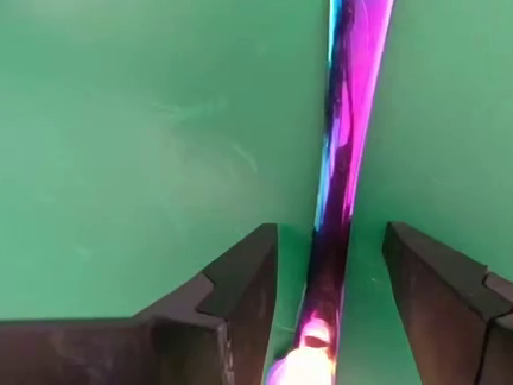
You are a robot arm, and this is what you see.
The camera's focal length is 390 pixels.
Question: The iridescent knife at (x=346, y=136): lateral and vertical shift needed to align the TCP? Reply in plain English.
Answer: Needs 1 millimetre right and 30 millimetres up to point at the iridescent knife at (x=346, y=136).

